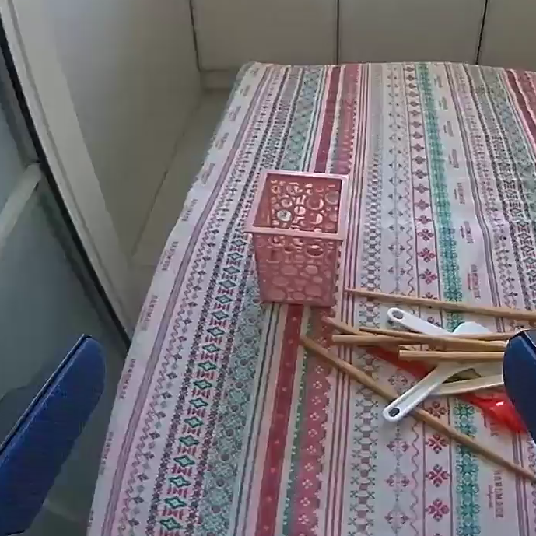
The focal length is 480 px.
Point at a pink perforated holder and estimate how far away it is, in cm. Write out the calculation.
Position in the image: (288, 263)
Endpoints: (291, 303), (300, 172)
Apparent size = sqrt((300 - 291)^2 + (303 - 172)^2) = 131 px
Physical size: about 12.1 cm
Depth = focal length * physical size / apparent size = 480 * 12.1 / 131 = 44.3 cm
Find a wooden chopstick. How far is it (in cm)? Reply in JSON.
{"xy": [370, 383], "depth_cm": 38.1}
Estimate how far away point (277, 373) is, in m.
0.392
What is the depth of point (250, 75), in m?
0.800
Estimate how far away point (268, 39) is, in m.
1.298
